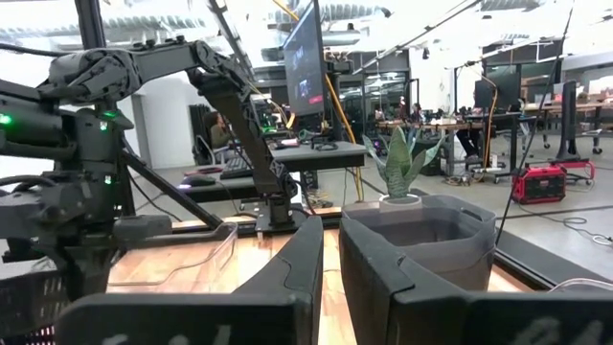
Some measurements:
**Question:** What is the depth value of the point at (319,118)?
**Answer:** The point at (319,118) is at a depth of 118.0 cm.

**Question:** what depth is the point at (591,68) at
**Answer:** Looking through the camera, the point at (591,68) is about 463.8 cm away.

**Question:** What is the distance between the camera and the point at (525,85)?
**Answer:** The estimated depth of the point at (525,85) from the camera is 472.9 cm.

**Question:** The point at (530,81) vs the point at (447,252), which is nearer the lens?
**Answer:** Between the point at (530,81) and the point at (447,252), the one closer to the camera is the point at (447,252).

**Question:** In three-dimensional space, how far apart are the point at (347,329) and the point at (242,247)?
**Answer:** The point at (242,247) lies at a distance from the point at (347,329) of about 35.4 cm.

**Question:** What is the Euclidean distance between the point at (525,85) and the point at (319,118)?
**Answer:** The point at (319,118) lies at a distance from the point at (525,85) of about 500.9 cm.

